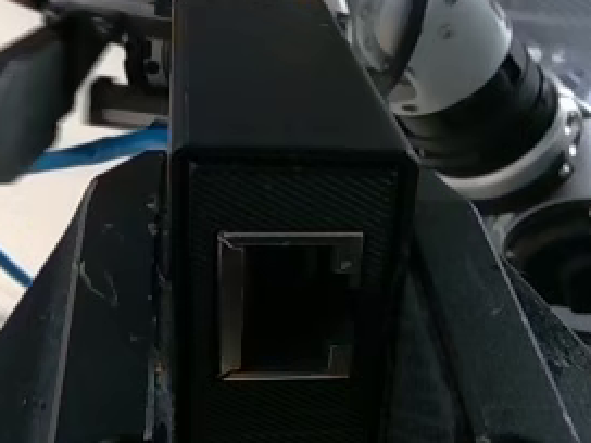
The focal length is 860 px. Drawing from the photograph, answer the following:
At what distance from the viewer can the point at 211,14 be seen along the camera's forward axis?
104 millimetres

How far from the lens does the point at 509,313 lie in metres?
0.070

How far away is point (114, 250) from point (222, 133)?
0.014m

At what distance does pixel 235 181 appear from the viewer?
6.9cm

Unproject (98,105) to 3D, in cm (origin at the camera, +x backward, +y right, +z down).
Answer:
(-22.3, -5.2, -3.1)

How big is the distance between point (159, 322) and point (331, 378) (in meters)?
0.018

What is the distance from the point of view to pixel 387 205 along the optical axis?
0.073 metres

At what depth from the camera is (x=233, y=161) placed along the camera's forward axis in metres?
0.069

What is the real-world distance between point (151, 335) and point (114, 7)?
156 mm

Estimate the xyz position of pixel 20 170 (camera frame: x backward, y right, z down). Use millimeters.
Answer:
(-172, -57, -10)

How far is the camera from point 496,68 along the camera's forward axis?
31.1cm

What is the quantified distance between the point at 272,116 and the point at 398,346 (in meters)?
0.023

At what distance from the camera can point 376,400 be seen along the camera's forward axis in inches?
3.13

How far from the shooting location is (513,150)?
33.2 cm

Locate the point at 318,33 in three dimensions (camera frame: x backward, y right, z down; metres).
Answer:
(-0.099, 0.003, -0.022)

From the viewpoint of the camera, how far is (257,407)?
78mm
